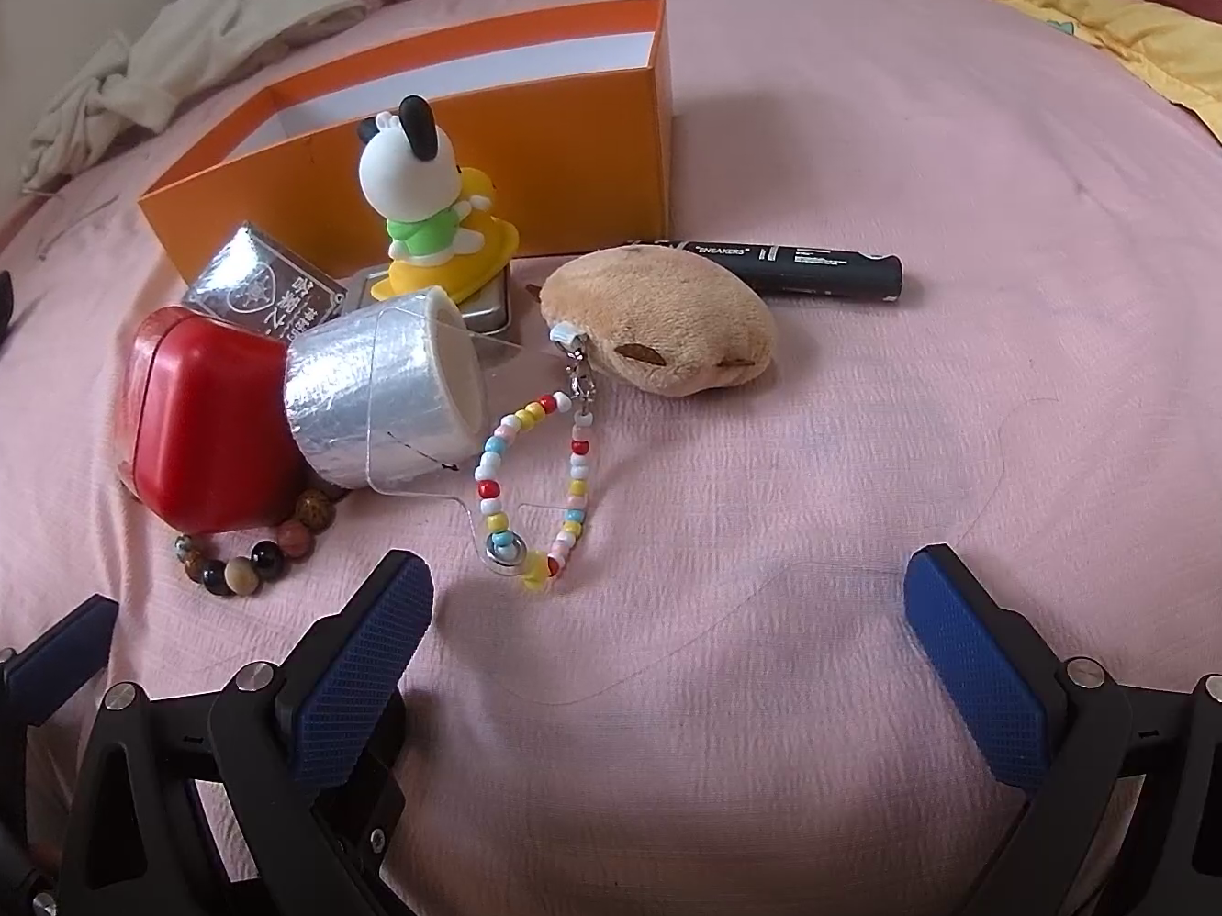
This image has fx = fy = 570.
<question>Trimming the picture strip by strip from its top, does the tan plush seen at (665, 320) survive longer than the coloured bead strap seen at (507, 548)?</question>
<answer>no</answer>
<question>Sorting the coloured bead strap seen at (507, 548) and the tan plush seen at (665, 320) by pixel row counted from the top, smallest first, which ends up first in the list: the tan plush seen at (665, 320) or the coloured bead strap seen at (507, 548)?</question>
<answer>the tan plush</answer>
